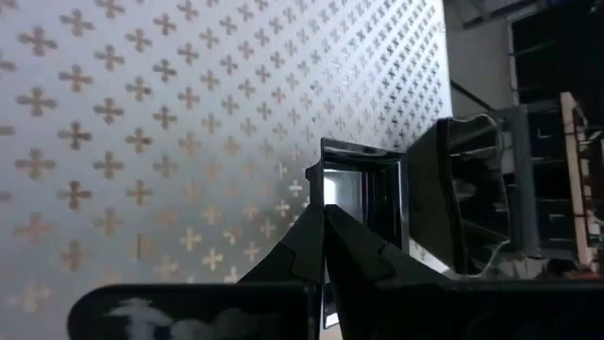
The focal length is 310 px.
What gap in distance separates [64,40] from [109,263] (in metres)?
0.06

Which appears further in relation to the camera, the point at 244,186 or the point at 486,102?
the point at 486,102

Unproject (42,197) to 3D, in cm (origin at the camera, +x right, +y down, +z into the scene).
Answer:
(-6.5, 0.8, 7.6)

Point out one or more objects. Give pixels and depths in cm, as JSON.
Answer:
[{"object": "board", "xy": [142, 123], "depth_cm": 9.5}]

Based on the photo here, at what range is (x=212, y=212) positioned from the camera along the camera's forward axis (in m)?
0.11

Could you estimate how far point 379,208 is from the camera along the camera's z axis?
13.0 cm

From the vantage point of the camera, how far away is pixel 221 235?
109mm

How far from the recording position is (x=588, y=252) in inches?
81.83

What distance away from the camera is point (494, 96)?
11.362ft

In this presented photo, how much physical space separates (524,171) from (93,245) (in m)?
2.91

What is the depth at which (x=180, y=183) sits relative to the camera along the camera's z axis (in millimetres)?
101

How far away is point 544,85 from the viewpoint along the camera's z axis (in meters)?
3.57

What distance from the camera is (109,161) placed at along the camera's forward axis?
8.8 cm

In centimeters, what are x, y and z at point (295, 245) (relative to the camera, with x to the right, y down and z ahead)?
(-0.1, 1.8, 7.3)

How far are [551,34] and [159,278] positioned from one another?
4.78m

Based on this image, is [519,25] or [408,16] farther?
[519,25]

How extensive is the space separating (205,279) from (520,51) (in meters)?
4.78

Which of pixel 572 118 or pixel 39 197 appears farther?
pixel 572 118
